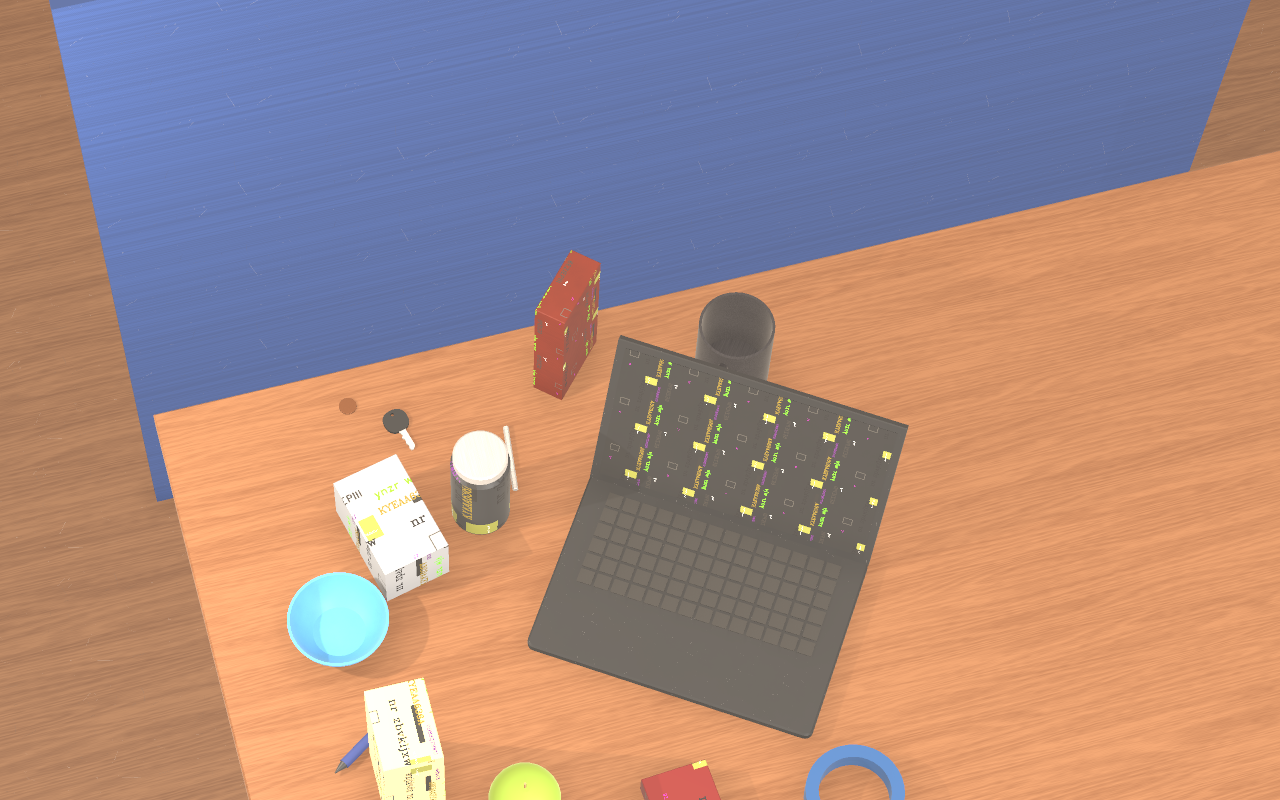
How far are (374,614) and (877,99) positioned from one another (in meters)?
0.90

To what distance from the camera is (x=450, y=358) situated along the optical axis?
141.77 inches

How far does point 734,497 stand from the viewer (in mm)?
3487

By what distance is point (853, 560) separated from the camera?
3.49m

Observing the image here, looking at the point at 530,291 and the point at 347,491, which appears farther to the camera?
the point at 530,291

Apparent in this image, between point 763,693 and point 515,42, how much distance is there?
0.75 meters

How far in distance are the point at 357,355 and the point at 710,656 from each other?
2.579 ft

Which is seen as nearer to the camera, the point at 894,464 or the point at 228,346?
the point at 894,464

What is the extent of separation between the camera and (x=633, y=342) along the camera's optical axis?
11.171 feet

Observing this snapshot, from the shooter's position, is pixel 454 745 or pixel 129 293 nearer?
pixel 454 745

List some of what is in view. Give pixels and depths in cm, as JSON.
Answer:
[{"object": "box", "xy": [391, 527], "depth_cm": 342.6}, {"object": "bowl", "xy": [338, 619], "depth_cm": 344.7}]

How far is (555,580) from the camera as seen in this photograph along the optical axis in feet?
11.38

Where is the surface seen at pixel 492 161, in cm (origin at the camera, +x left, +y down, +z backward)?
(16.8, -27.2, -370.0)

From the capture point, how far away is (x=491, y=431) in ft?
11.68

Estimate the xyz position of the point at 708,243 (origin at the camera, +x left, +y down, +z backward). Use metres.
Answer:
(-0.085, -0.193, -4.017)

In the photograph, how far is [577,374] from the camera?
11.804 ft

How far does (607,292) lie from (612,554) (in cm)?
64.4

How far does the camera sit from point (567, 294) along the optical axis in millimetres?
3442
